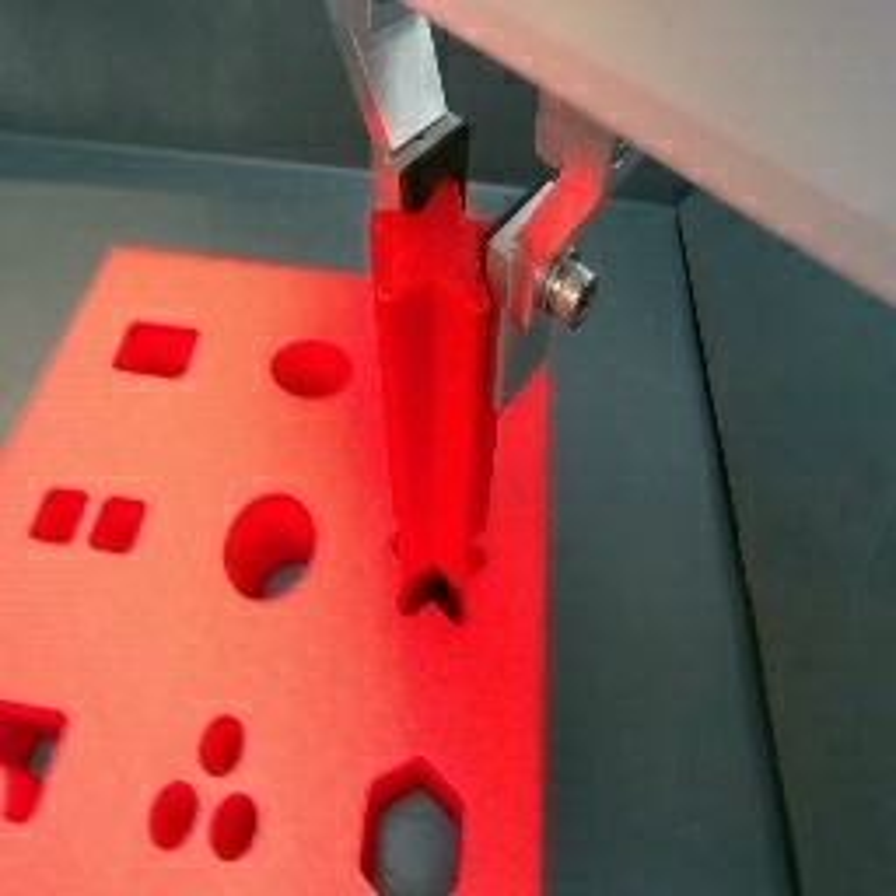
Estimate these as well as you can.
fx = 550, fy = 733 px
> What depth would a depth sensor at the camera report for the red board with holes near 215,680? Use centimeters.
19.2cm
